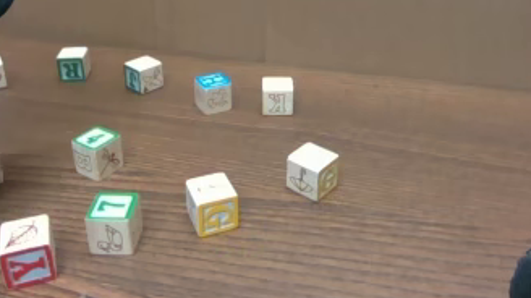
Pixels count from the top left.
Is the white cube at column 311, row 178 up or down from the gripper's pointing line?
down
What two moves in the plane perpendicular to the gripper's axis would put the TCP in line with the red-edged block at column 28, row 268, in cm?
left 14.5, then down 16.8
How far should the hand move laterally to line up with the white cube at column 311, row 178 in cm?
right 3.5
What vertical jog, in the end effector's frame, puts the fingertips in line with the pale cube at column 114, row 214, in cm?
down 15.2
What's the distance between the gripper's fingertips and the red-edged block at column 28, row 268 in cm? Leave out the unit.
28.1
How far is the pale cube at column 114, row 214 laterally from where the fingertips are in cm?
left 9.9
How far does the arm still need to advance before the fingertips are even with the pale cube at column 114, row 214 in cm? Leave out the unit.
20.4
